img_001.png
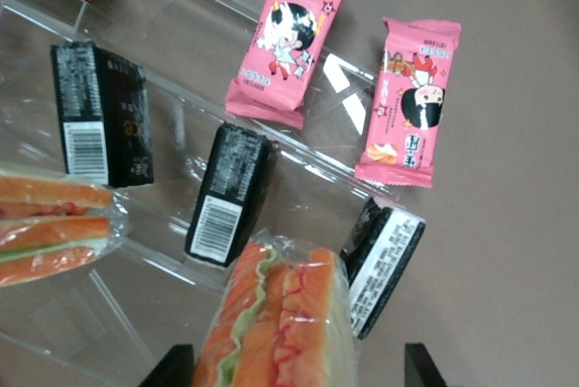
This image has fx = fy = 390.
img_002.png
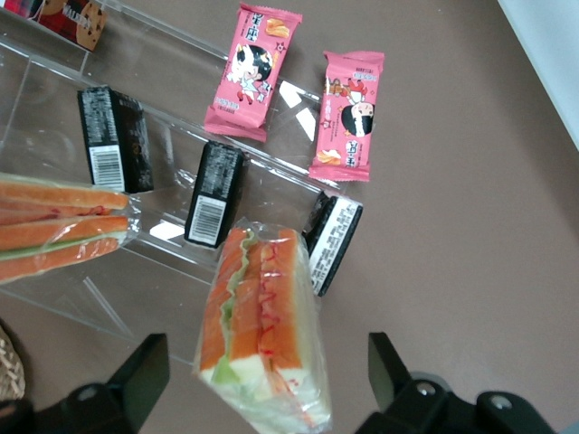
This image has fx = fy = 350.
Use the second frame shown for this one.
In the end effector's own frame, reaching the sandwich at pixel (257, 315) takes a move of 1 cm to the left, 1 cm up and 1 cm forward.
